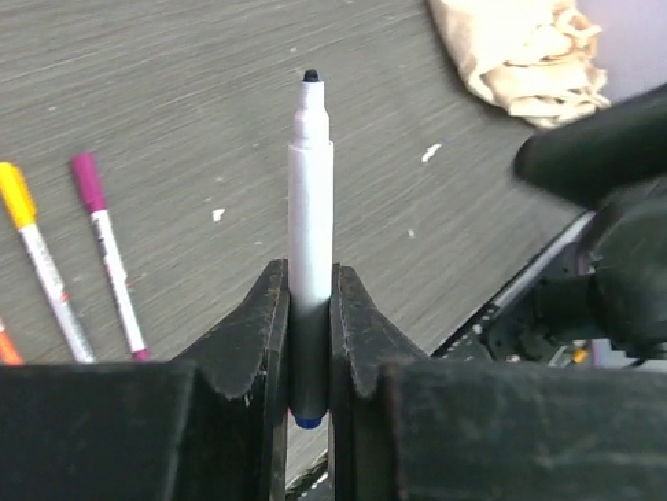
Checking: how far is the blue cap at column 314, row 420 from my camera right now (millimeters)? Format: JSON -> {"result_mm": 118}
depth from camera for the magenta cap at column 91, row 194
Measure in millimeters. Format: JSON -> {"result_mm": 343}
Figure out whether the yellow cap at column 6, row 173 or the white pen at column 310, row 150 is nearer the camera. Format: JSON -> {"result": "white pen"}
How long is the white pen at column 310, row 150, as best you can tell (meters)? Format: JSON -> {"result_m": 0.076}
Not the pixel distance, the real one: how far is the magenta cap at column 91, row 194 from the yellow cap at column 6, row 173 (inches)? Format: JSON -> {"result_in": 1.9}
